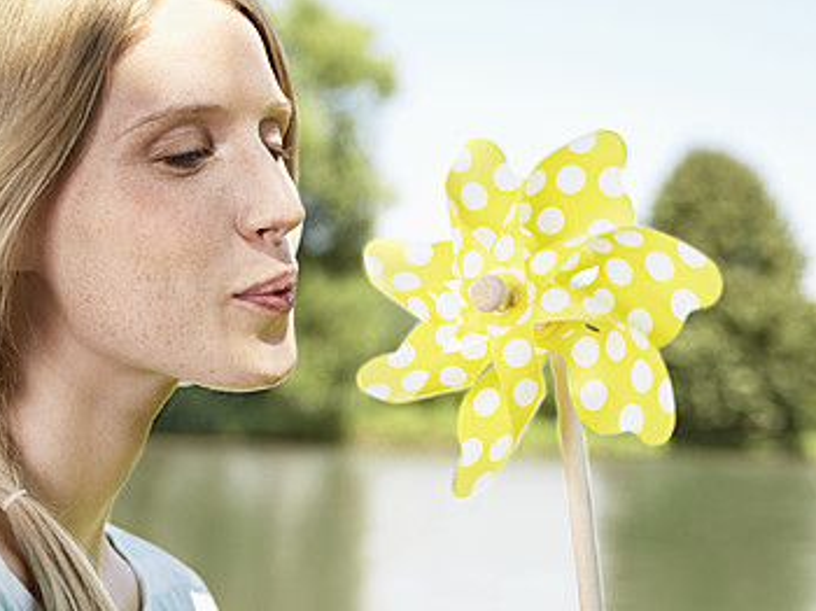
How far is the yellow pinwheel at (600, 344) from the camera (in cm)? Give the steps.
Edge pixels: (473, 140), (603, 610)
True span ≈ 35.5 cm
Span in the image = √((603 - 473)² + (610 - 140)²) = 488 px
Focal length ≈ 1300 px
Distance from the camera = focal length × true span / span in the image = 1300 × 35.5 / 488 = 94.6 cm
